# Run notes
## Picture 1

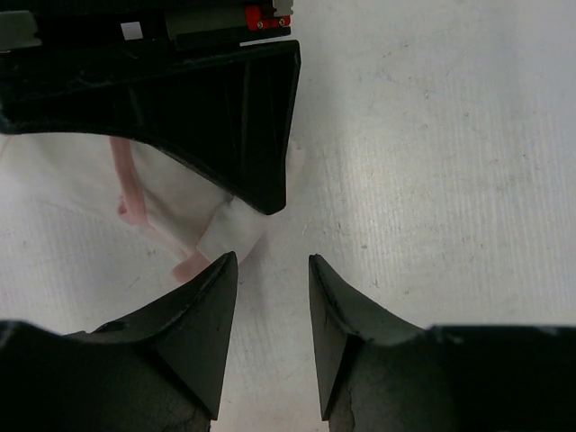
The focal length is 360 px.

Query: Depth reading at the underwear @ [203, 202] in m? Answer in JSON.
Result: {"result_m": 0.190}
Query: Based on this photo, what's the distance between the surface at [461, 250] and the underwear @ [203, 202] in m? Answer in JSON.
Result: {"result_m": 0.156}
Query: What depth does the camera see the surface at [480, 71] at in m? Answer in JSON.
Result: {"result_m": 0.203}
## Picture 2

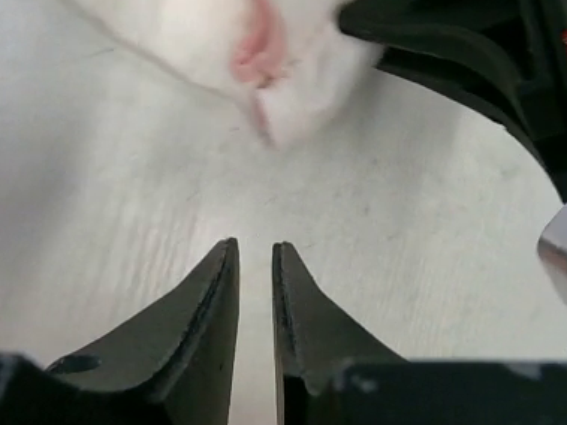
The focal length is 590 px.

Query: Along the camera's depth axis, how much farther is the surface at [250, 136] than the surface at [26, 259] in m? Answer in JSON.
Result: {"result_m": 0.037}
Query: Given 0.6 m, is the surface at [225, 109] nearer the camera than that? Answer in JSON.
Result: {"result": true}
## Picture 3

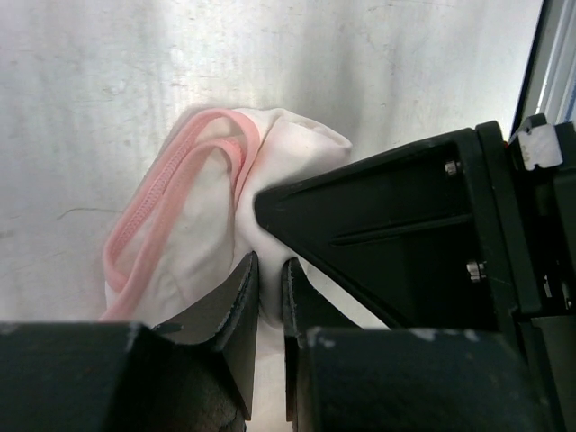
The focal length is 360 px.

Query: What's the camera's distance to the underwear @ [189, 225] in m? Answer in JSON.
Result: {"result_m": 0.141}
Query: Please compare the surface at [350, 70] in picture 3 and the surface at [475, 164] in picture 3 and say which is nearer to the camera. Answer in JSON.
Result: {"result": "surface at [475, 164] in picture 3"}
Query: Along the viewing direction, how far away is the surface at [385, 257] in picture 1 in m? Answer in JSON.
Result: {"result_m": 0.211}
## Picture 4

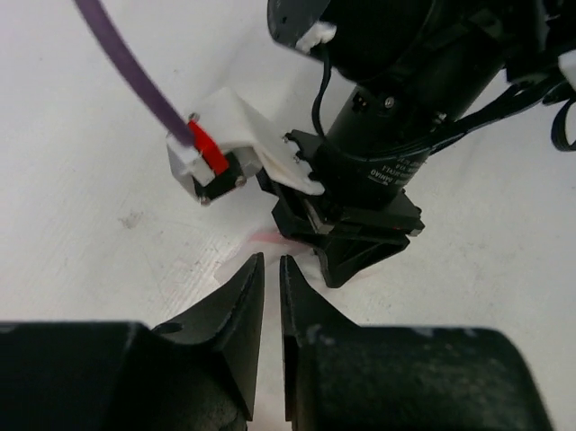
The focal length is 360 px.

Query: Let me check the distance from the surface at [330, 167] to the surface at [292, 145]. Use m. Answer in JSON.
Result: {"result_m": 0.028}
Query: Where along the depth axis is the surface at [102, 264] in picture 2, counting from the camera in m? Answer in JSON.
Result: {"result_m": 0.231}
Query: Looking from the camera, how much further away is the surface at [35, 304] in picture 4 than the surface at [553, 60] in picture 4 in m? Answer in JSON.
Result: {"result_m": 0.151}
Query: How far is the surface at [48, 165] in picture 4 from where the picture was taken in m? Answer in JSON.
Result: {"result_m": 0.293}
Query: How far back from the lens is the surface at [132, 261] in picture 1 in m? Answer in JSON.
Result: {"result_m": 0.197}
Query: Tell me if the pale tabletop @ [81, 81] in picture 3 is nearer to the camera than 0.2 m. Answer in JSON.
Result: {"result": true}
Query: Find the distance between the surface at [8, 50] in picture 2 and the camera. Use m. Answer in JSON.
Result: {"result_m": 0.205}
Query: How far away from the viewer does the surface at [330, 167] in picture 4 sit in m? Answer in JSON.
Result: {"result_m": 0.202}
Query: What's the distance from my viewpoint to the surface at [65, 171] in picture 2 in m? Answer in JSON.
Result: {"result_m": 0.220}
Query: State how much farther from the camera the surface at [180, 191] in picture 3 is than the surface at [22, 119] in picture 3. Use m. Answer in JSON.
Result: {"result_m": 0.030}
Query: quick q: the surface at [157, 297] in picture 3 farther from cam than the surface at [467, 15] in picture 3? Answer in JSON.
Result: {"result": false}
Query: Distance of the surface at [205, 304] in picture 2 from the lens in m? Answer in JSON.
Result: {"result_m": 0.100}
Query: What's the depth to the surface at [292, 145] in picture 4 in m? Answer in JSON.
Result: {"result_m": 0.213}
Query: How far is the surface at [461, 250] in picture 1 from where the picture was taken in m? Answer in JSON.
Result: {"result_m": 0.215}
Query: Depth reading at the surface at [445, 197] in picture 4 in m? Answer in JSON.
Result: {"result_m": 0.333}
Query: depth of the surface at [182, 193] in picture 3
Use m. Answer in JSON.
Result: {"result_m": 0.135}
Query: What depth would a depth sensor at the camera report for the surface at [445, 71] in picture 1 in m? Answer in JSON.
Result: {"result_m": 0.202}
